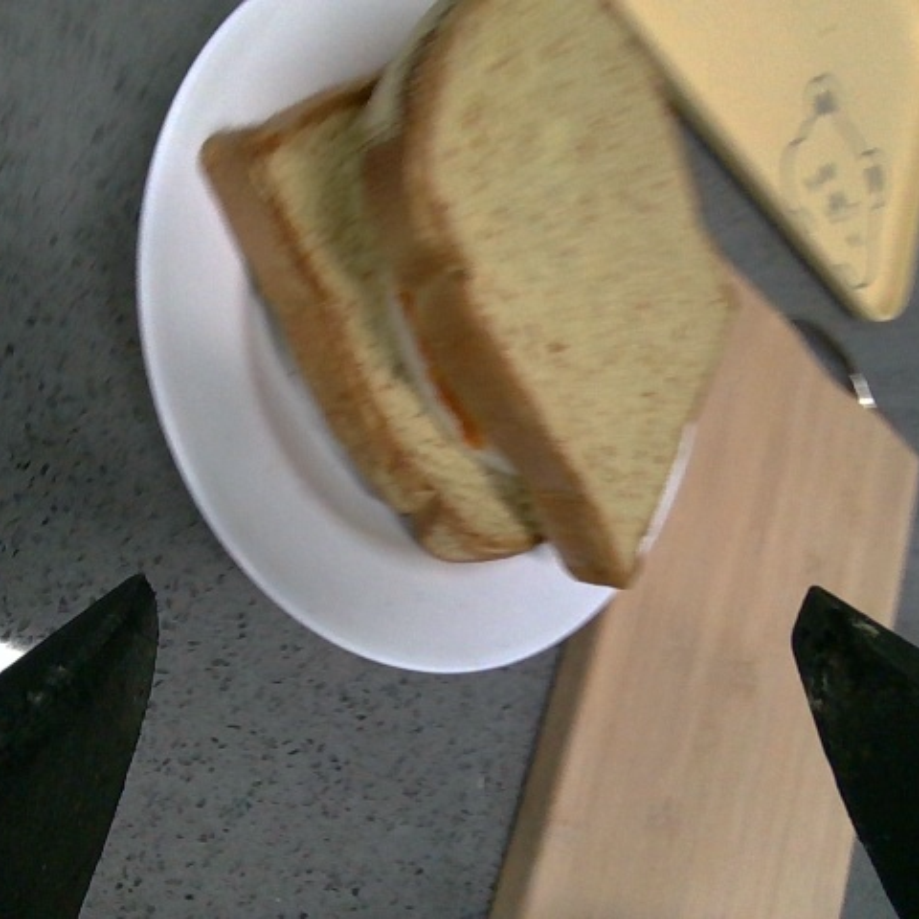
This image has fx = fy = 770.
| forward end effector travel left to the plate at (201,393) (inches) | 3.0 |
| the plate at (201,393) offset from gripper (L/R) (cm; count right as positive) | -5.2 |
